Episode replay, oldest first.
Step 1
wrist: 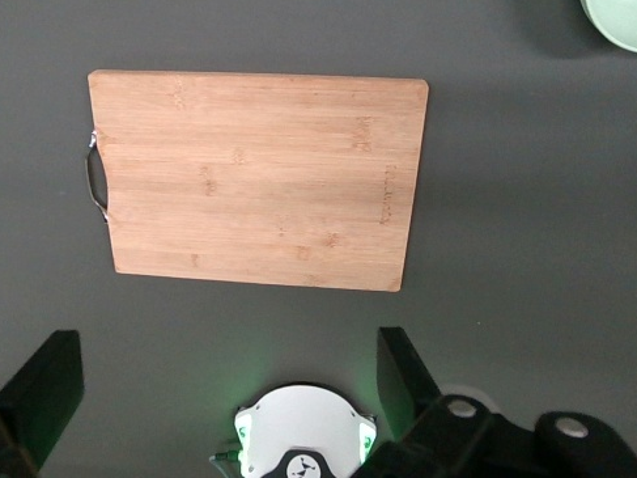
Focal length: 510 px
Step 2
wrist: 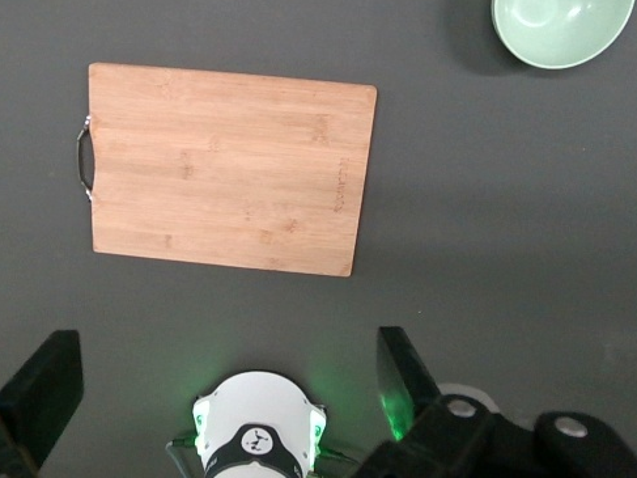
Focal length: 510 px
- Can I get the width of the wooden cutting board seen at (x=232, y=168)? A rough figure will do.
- About 33 cm, judging by the image.
